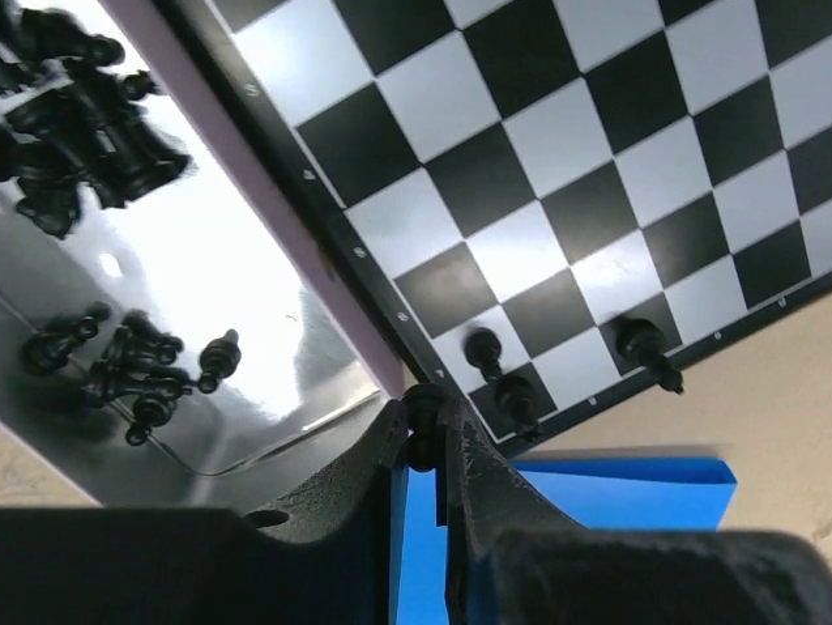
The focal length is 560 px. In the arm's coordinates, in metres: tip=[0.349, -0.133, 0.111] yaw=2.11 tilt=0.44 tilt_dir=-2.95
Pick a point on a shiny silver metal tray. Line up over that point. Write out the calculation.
Shiny silver metal tray: at (267, 326)
Where the gripper would land: (409, 296)
Offset right in the picture ≈ -0.059 m
Offset up in the picture ≈ -0.016 m
Picture right, in the arm's axes = (cos(yaw), sin(yaw)) = (cos(2.11), sin(2.11)) = (-0.513, 0.858)
Picture up, in the arm's axes = (-sin(yaw), cos(yaw)) = (-0.858, -0.513)
Move = offset right × picture right + offset up × picture up = -0.059 × (-0.513, 0.858) + (-0.016) × (-0.858, -0.513) = (0.044, -0.042) m
Goal = tip + move = (0.349, -0.133) + (0.044, -0.042) = (0.393, -0.175) m
Length of the move = √(0.044² + (-0.042)²) = 0.061 m
Lined up already (within 0.02 m)? 0.061 ≥ 0.02, so no
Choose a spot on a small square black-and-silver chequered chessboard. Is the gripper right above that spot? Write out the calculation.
Small square black-and-silver chequered chessboard: at (632, 169)
Where the gripper would land: (409, 296)
Offset right in the picture ≈ 0.084 m
Offset up in the picture ≈ 0.049 m
Picture right, in the arm's axes = (cos(yaw), sin(yaw)) = (cos(2.11), sin(2.11)) = (-0.513, 0.858)
Picture up, in the arm's axes = (-sin(yaw), cos(yaw)) = (-0.858, -0.513)
Move = offset right × picture right + offset up × picture up = 0.084 × (-0.513, 0.858) + 0.049 × (-0.858, -0.513) = (-0.085, 0.047) m
Goal = tip + move = (0.349, -0.133) + (-0.085, 0.047) = (0.264, -0.086) m
Length of the move = √((-0.085)² + 0.047²) = 0.097 m
Lined up (within 0.02 m)? 0.097 ≥ 0.02, so no
